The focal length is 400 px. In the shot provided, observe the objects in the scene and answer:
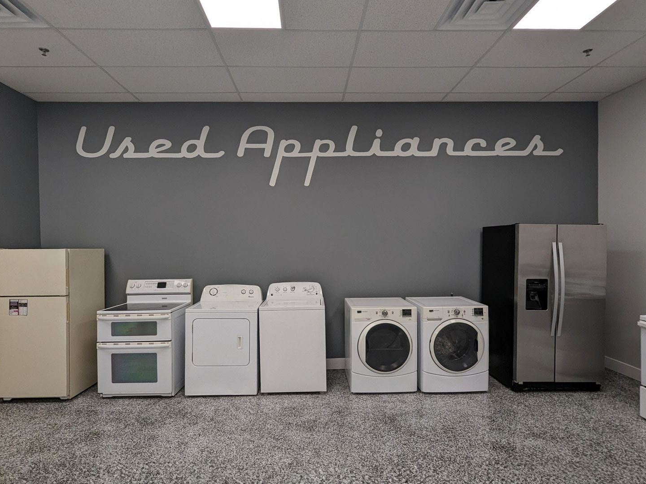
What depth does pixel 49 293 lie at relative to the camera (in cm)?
327

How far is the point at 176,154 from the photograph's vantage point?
13.3 feet

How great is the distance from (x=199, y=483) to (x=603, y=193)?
4.51 metres

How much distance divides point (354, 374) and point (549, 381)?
1687 millimetres

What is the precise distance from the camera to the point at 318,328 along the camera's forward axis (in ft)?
11.4

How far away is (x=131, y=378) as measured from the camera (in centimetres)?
338

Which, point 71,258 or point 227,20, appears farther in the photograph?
point 71,258

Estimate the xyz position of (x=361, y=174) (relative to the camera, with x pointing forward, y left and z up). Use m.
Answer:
(4.17, -0.40, 0.70)

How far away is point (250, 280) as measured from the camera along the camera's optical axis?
412cm

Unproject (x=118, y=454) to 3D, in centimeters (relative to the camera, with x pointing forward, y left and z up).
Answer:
(250, 129, -134)

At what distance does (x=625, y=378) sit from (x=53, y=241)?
5.74 m

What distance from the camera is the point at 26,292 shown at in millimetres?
3251

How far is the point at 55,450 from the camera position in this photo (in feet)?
8.36

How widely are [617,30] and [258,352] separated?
3611 mm

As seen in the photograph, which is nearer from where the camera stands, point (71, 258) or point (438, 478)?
point (438, 478)

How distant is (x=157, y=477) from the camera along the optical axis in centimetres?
225

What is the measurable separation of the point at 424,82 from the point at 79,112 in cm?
340

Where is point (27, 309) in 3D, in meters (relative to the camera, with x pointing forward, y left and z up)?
(3.26, 2.45, -0.56)

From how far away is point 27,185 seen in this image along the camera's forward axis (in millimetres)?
3801

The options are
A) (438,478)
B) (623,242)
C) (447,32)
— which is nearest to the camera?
(438,478)

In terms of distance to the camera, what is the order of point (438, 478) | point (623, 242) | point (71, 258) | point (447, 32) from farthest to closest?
point (623, 242), point (71, 258), point (447, 32), point (438, 478)

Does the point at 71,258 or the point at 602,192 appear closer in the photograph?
the point at 71,258

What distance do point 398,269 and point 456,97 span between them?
71.6 inches
